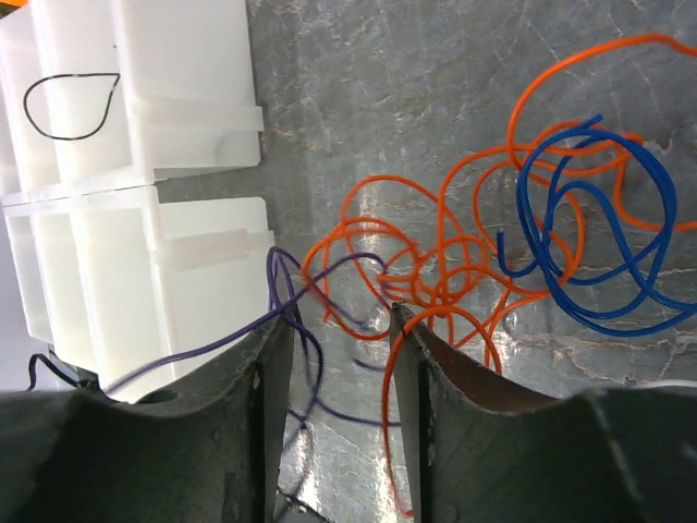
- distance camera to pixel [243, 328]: 25.2 cm
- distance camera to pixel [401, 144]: 19.4 cm
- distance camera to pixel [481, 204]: 17.3 cm
